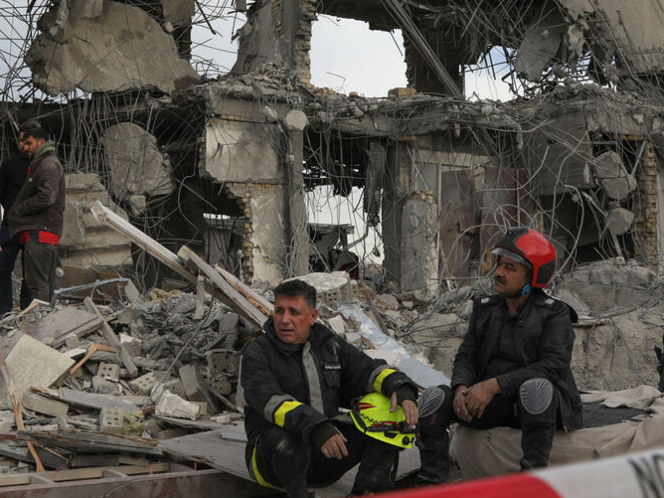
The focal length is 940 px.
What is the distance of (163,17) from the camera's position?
15.1 metres

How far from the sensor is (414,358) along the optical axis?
666 centimetres

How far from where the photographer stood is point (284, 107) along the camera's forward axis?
13209 millimetres

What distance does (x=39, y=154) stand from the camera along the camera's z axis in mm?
7430

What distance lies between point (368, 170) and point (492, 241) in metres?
2.30

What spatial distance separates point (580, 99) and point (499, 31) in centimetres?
320

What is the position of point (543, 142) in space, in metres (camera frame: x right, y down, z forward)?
(3.25, -1.64, 14.49)

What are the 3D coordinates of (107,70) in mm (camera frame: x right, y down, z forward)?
(-3379, -2698, 14156)

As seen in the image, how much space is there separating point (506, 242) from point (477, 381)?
2.43 feet

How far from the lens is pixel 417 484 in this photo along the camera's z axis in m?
4.81

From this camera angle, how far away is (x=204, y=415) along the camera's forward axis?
624 cm

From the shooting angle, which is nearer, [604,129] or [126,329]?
[126,329]

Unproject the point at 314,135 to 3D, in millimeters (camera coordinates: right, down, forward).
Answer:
(-270, -1765, 14644)

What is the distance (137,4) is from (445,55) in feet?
19.9

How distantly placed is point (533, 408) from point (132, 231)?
137 inches

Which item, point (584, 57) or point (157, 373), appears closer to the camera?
point (157, 373)

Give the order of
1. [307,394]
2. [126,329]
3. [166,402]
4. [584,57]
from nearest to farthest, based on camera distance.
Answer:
1. [307,394]
2. [166,402]
3. [126,329]
4. [584,57]

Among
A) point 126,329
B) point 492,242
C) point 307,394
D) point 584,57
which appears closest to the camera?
point 307,394

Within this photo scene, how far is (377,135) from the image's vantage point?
14.1m

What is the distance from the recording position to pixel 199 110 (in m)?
13.4

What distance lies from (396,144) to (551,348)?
10.1 meters

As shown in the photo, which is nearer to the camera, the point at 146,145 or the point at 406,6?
the point at 146,145

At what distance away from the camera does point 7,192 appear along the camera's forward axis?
7.94 metres
